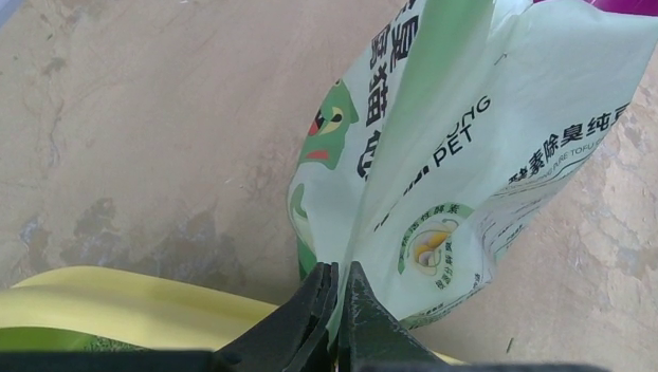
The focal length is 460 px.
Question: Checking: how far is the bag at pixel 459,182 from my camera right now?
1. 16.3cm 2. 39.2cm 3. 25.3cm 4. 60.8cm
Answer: 1

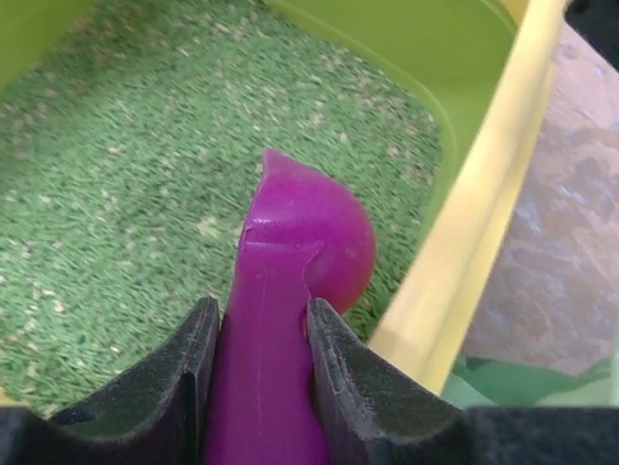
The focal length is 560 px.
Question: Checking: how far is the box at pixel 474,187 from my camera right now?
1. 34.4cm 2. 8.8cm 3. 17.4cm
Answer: 3

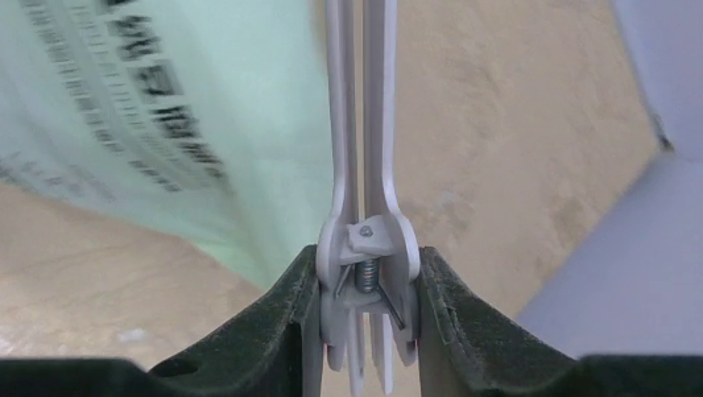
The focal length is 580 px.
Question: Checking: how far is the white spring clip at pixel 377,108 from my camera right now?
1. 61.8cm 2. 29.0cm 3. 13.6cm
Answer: 3

